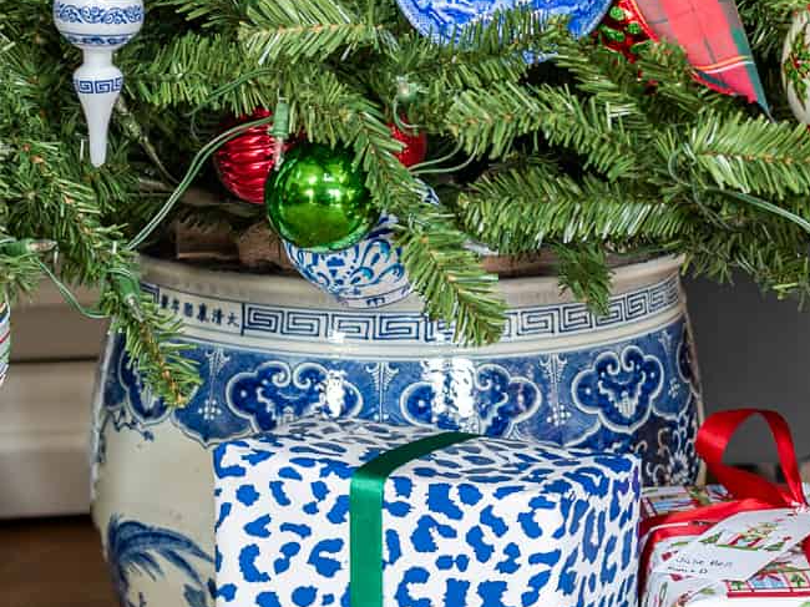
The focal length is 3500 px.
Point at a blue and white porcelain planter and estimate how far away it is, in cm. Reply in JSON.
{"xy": [358, 383], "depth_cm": 232.6}
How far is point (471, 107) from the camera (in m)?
2.123
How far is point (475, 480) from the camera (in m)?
2.181
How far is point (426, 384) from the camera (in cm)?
233.2
